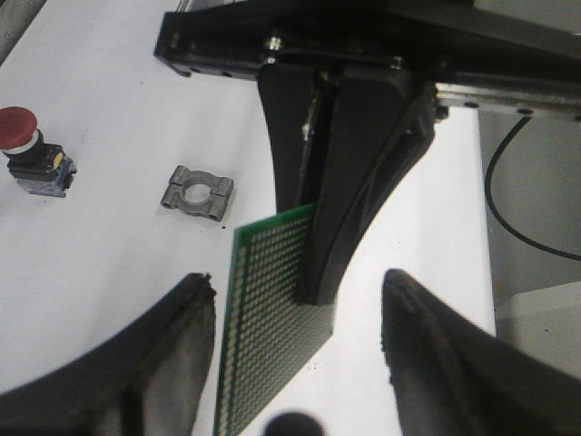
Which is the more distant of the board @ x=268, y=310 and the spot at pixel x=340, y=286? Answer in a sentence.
Measured from the camera, the farther of the board @ x=268, y=310 and the spot at pixel x=340, y=286 is the spot at pixel x=340, y=286.
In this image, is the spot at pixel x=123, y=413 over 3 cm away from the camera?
Yes
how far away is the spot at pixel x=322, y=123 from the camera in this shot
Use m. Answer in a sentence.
The estimated depth of the spot at pixel x=322, y=123 from the camera is 0.133 m.
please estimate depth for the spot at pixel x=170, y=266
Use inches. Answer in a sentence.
From where the picture was taken, the spot at pixel x=170, y=266 is about 13.8 in away.
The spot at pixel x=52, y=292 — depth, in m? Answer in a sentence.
The estimated depth of the spot at pixel x=52, y=292 from the camera is 0.340 m.
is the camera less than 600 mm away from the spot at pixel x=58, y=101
Yes
